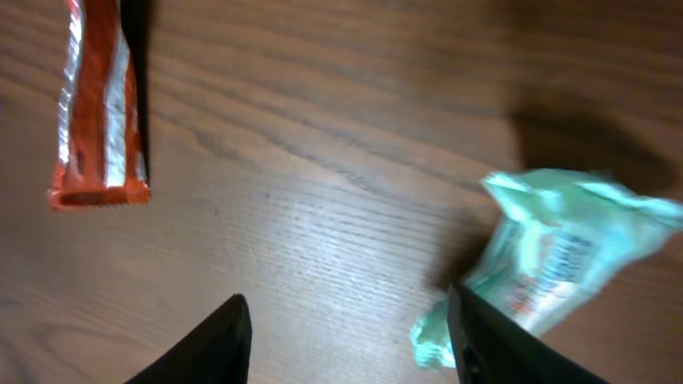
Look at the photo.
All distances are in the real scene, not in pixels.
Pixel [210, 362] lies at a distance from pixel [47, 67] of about 24.1cm.
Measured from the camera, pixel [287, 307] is 22.9cm away.
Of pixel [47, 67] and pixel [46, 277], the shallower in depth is pixel [47, 67].
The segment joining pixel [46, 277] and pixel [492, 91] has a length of 36.0cm.
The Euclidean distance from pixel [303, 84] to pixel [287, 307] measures 14.2cm.
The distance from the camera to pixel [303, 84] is 17.7cm.
